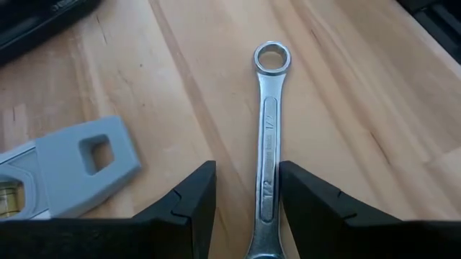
Q: how much do we shift the wrist sideways to center the fingers on the silver wrench located at column 268, row 129
Give it in mm. Just the number. Use signs: + is right.
A: +6
Q: Looking at the wrist feed, should the fingers be moved up or down to point at the silver wrench located at column 268, row 129?
A: up
Q: Compute the displacement from the fingertips to the shaft located at column 270, row 194 in the end-effector frame. Give it in mm. Just the number. Count right and down and forward as positive.
A: (+6, +3, -13)
Q: Find the distance between the silver wrench located at column 268, row 129 and the camera. Give it in mm. Just the number.
A: 108
